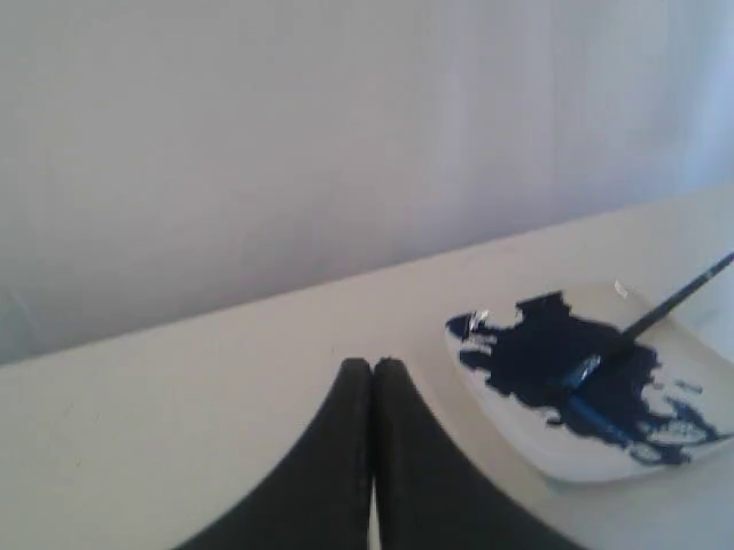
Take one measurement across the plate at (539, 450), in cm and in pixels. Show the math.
Physical span ≈ 23.0 cm
Edge pixels: (481, 407), (718, 358)
Span in the image = √((718 − 481)² + (407 − 358)²) = 242 px
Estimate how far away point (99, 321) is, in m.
0.69
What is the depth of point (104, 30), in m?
0.53
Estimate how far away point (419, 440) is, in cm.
8.4
